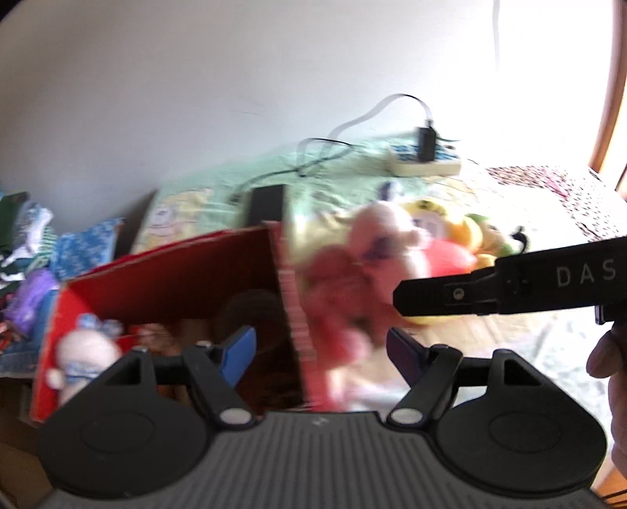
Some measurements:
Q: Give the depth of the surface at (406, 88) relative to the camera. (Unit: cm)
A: 58.8 cm.
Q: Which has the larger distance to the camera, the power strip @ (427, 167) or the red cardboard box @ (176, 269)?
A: The power strip.
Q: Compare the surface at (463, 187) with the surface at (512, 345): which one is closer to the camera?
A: The surface at (512, 345).
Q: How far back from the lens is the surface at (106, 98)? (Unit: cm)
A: 43.7 cm.
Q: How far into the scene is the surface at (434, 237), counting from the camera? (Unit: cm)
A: 33.2 cm.
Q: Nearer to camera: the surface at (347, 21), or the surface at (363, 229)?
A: The surface at (363, 229).
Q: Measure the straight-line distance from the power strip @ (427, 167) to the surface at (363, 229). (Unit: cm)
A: 31.7 cm.
